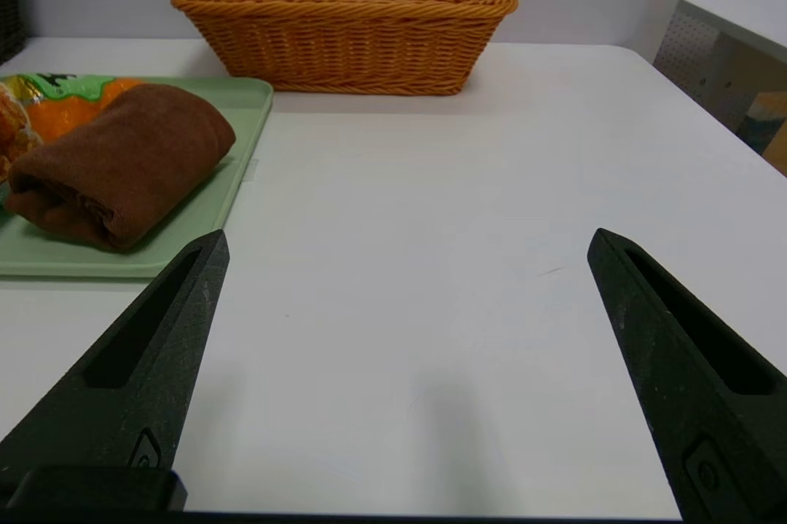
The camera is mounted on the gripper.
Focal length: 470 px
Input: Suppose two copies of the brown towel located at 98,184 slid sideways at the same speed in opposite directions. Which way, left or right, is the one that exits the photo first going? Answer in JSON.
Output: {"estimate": "left"}
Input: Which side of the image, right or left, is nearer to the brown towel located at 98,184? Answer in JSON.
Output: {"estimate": "left"}
